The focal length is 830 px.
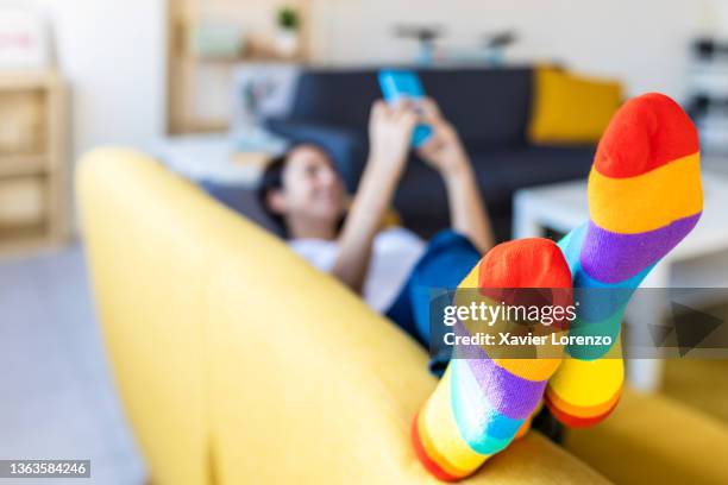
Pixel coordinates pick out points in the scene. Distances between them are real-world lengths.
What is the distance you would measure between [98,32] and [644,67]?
4.04 metres

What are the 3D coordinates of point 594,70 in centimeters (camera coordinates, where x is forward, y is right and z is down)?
(578, 161, -120)

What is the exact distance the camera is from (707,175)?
3541mm

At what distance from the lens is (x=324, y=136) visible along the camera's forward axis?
351 centimetres

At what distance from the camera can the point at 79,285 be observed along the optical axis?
3357 mm

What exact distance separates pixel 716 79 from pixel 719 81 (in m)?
0.03

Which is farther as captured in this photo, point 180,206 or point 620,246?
point 180,206

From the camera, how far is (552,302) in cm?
65

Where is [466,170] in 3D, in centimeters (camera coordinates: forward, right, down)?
(182, 23, -16)

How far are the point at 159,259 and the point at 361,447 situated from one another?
0.68 m

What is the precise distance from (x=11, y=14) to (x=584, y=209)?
2600mm

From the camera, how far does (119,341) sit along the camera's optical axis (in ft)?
5.96

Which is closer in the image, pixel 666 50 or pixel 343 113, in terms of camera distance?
pixel 343 113

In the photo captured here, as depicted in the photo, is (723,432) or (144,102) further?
(144,102)

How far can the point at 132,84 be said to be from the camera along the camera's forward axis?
4.01 m

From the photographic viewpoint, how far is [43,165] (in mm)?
3812

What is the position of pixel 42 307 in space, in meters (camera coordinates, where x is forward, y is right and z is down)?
(3.07, -1.20, 0.24)

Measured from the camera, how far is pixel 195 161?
3.50 m

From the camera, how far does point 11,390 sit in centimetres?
238

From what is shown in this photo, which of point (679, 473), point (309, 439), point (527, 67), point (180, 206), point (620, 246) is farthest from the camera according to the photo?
point (527, 67)

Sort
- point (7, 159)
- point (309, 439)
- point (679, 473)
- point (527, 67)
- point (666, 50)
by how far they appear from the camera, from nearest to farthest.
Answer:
point (309, 439) → point (679, 473) → point (7, 159) → point (527, 67) → point (666, 50)

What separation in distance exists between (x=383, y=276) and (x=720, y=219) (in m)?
1.38

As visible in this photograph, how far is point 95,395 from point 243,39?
2.46 m
